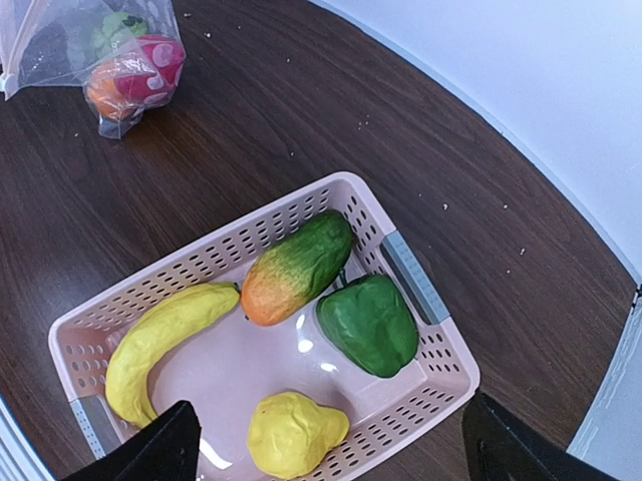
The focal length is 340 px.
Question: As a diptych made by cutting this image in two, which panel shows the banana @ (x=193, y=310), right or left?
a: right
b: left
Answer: b: left

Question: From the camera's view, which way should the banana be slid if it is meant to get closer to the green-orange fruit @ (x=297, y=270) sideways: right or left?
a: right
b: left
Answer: a: right

